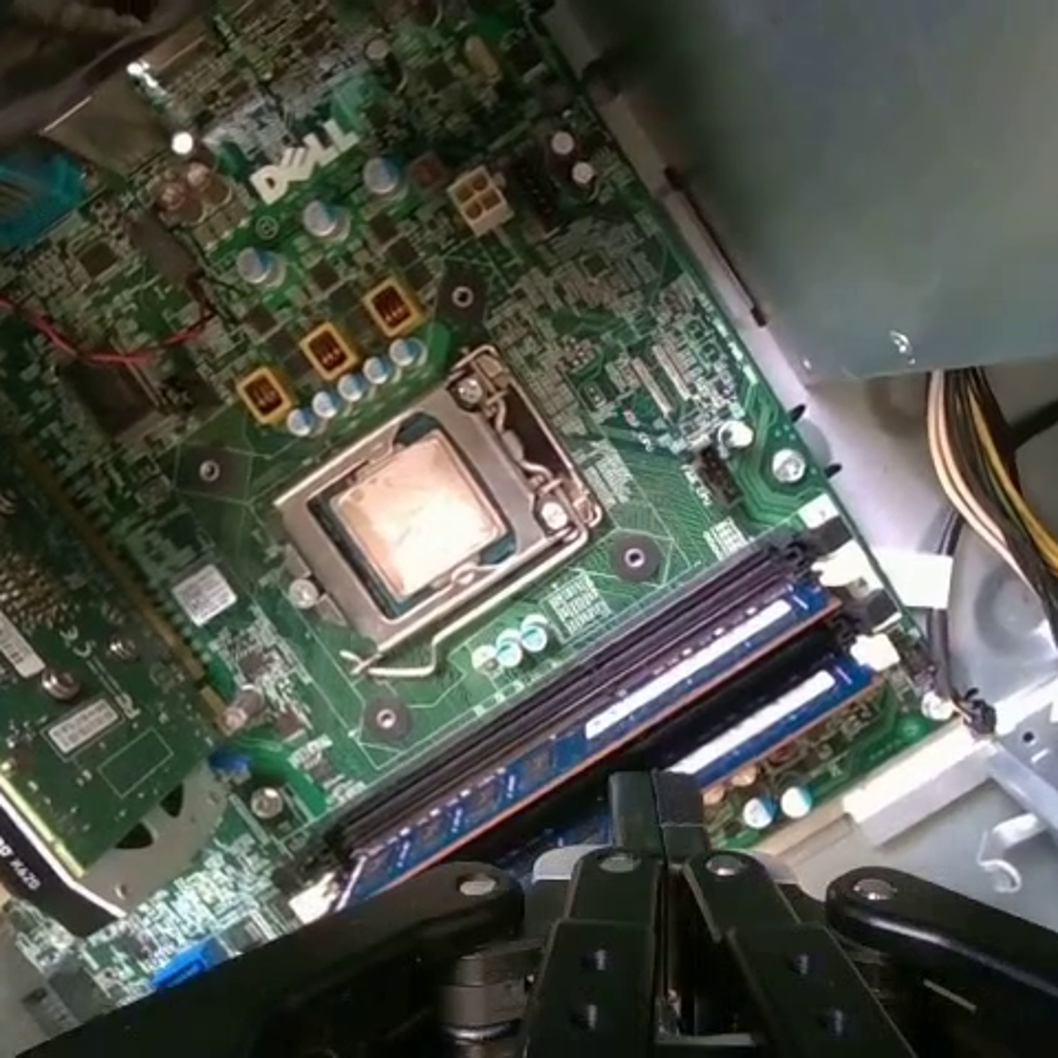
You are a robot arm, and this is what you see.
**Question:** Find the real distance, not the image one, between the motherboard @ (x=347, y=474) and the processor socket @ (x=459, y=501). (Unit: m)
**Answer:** Roughly 0.028 meters.

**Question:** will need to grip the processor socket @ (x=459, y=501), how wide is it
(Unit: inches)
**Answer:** Roughly 2.6 inches.

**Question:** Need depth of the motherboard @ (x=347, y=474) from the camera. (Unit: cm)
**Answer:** Roughly 20.8 centimeters.

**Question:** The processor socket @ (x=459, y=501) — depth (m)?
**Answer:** Roughly 0.208 meters.

